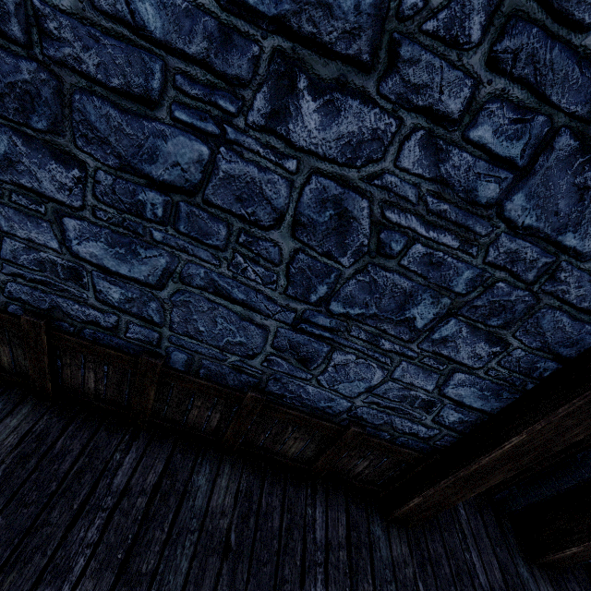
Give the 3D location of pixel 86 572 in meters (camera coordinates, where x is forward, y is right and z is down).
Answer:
(2.19, -1.55, 2.05)

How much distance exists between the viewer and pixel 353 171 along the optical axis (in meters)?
1.58

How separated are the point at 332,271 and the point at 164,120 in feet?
4.12

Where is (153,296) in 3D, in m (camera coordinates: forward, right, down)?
(2.18, -1.04, 0.01)

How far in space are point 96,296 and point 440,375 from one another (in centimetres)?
274

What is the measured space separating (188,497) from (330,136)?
3224 mm

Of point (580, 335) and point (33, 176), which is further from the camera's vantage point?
point (580, 335)

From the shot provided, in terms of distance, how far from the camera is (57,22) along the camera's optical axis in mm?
1345

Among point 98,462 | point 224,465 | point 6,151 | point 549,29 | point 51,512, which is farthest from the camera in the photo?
point 224,465

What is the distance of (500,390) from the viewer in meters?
2.40

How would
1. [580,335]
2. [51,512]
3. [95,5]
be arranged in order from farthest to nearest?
[51,512] > [580,335] > [95,5]

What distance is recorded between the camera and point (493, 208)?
163 centimetres

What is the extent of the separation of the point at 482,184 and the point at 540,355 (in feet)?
4.72

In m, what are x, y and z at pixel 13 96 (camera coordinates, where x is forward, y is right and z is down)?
(1.53, -1.46, -1.03)

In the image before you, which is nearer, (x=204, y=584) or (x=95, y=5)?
(x=95, y=5)

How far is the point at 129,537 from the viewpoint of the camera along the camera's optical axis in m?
2.42

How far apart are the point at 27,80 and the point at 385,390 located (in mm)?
3018

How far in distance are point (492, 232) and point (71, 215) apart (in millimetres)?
2563

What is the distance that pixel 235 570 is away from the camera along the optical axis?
8.29 ft

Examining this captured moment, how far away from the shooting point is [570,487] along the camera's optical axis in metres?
3.64

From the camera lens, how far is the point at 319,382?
8.34 ft

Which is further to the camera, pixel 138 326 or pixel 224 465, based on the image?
pixel 224 465

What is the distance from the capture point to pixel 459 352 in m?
2.22
